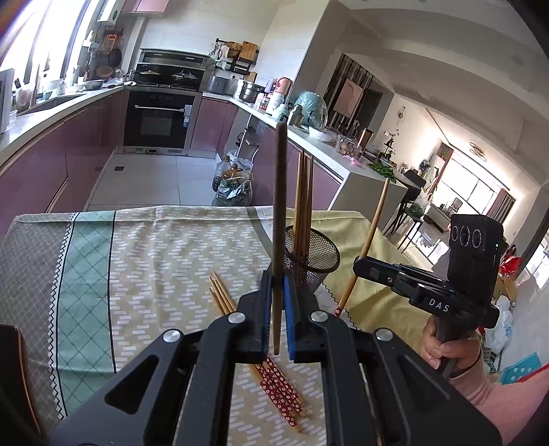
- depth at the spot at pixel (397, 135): 4269 millimetres
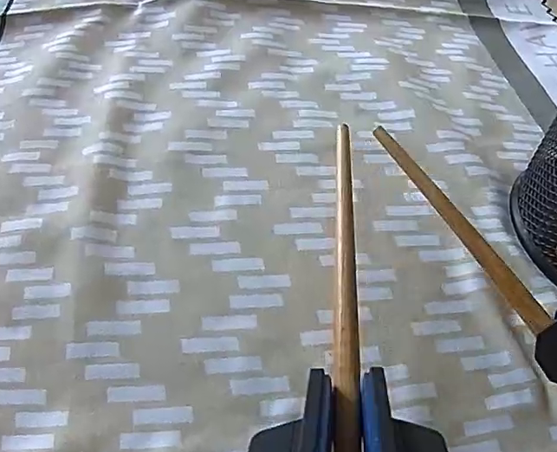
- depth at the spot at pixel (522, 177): 197 millimetres
